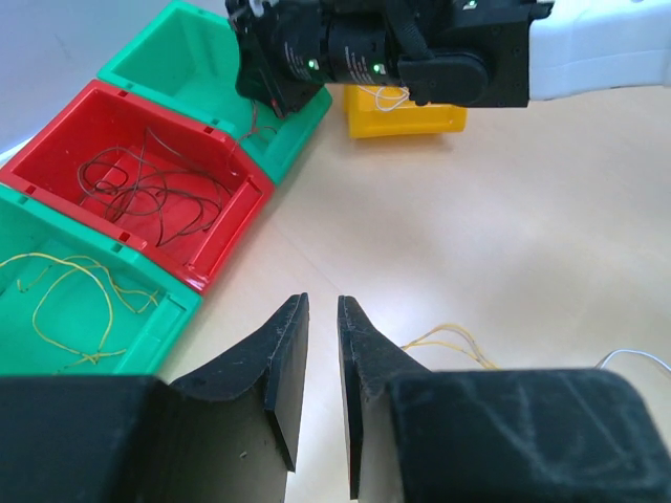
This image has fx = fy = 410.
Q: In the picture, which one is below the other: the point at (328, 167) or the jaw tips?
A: the jaw tips
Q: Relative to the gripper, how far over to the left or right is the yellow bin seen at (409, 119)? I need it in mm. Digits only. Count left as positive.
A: -77
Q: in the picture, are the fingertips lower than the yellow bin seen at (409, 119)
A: yes
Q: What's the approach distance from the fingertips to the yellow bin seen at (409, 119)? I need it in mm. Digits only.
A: 279
